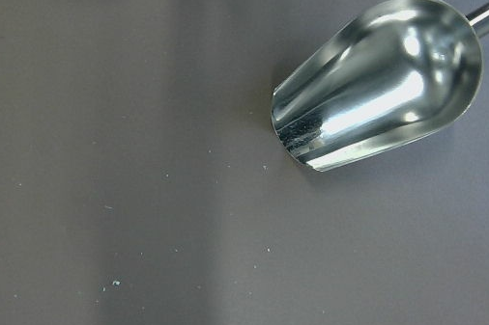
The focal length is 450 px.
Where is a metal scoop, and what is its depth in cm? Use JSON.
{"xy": [395, 76], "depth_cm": 32.0}
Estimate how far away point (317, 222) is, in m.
0.34
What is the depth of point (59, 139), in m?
0.35
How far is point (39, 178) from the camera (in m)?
0.35
